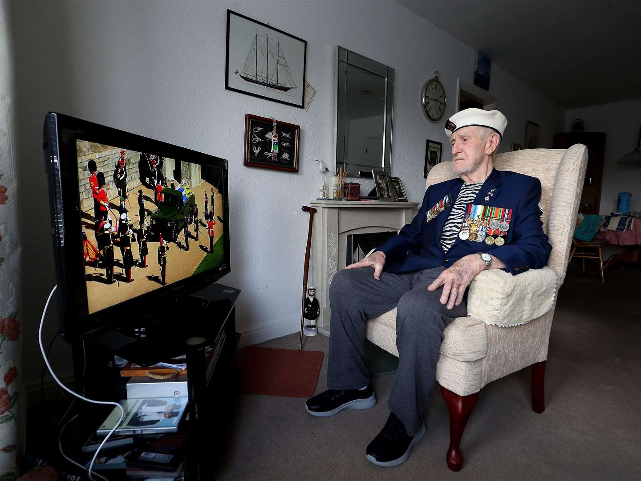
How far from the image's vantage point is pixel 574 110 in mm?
5486

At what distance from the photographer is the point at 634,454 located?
114cm

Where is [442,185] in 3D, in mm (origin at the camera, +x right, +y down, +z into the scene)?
(571, -259, 1596)

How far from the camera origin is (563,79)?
415cm

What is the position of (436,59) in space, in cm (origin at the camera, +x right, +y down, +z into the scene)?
(99, -156, 294)

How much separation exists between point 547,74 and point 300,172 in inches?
144

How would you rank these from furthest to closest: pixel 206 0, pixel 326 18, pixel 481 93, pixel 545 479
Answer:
pixel 481 93, pixel 326 18, pixel 206 0, pixel 545 479

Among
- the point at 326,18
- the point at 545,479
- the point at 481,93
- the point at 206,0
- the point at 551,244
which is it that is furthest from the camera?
the point at 481,93

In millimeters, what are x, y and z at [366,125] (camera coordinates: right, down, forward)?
(322, -815, 2411)

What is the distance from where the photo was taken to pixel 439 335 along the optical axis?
3.35ft

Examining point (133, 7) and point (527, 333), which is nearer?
point (527, 333)

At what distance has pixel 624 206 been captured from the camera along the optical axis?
4930 mm

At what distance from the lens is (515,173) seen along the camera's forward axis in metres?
1.40

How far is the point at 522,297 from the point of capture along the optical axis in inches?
42.2

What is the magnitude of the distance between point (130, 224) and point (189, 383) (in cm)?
44

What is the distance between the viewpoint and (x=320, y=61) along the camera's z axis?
213 cm

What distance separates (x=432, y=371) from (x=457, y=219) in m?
0.67

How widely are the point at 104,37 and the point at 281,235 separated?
4.02 feet

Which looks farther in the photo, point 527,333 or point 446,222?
point 446,222

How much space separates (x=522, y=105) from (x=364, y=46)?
2.93 metres

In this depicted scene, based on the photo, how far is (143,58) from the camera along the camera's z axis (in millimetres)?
1478

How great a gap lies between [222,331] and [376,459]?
66 cm
